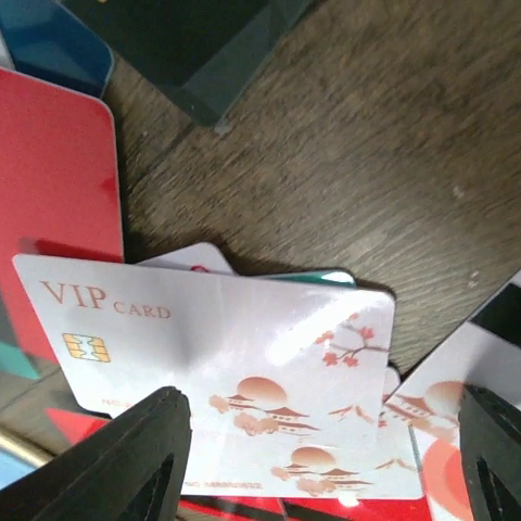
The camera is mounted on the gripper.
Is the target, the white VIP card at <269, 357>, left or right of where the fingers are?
That's left.
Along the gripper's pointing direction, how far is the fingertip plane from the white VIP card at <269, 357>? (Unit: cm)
Looks like 0.7 cm.
